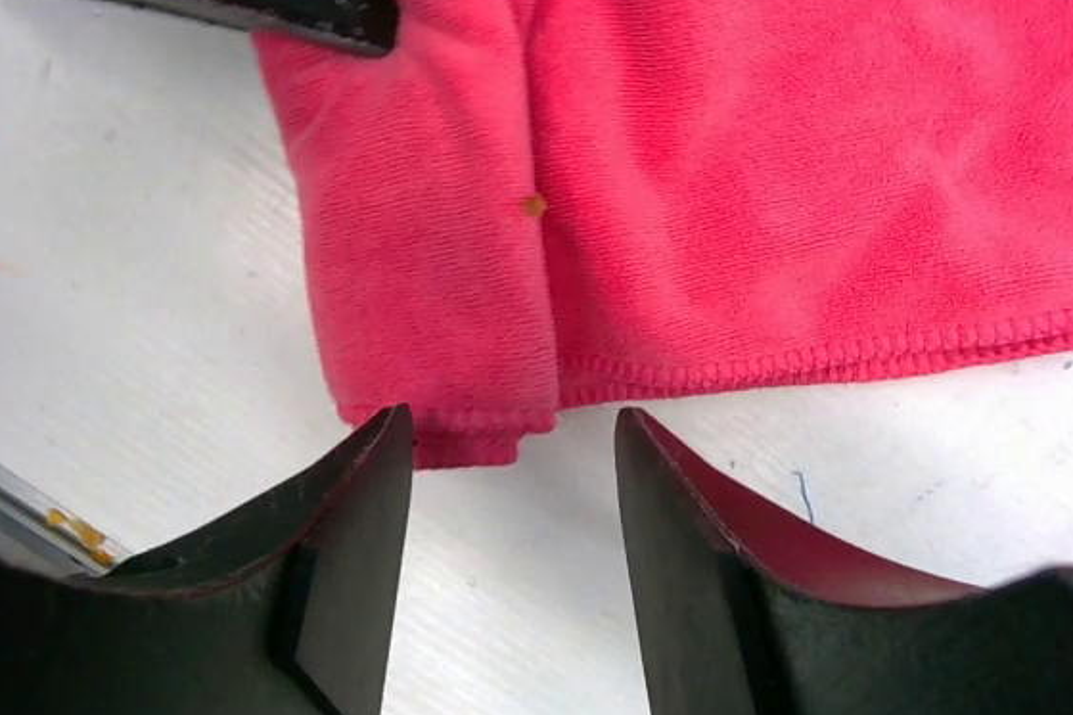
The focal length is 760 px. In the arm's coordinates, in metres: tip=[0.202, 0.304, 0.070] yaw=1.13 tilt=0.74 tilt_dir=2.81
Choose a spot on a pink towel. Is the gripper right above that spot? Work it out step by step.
Pink towel: pixel (796, 98)
Spot straight below the gripper: (521, 404)
Error right in the image ≈ 0.062 m
Error up in the image ≈ 0.069 m
Image right, in the arm's axes = (cos(yaw), sin(yaw)) = (cos(1.13), sin(1.13)) = (0.427, 0.904)
Image up, in the arm's axes = (-sin(yaw), cos(yaw)) = (-0.904, 0.427)
Move = error right · image right + error up · image up = 0.062 · (0.427, 0.904) + 0.069 · (-0.904, 0.427) = (-0.036, 0.086) m
New position = tip + move = (0.202, 0.304) + (-0.036, 0.086) = (0.166, 0.390) m
Distance to move = √((-0.036)² + 0.086²) = 0.093 m
Lined up (within 0.02 m)? 0.093 ≥ 0.02, so no
